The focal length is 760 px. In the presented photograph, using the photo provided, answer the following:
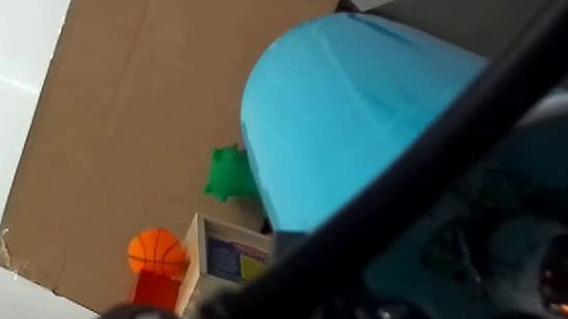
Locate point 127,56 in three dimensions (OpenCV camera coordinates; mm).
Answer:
(-203, -134, 980)

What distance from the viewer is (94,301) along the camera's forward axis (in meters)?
0.99

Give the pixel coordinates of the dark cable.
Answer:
[508, 82]

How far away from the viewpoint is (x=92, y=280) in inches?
38.86

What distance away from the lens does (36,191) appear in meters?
0.98

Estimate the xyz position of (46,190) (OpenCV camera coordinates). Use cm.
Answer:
(-31.6, 4.1, 98.3)

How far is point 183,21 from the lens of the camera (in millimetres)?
970

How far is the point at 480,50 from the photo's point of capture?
0.67m

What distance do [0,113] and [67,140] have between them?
1.056 ft

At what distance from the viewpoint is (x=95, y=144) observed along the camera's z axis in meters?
0.98

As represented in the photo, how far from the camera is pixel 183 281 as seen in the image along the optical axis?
0.79 meters

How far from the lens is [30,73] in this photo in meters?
1.25

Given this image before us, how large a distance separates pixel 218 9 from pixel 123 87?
158 mm
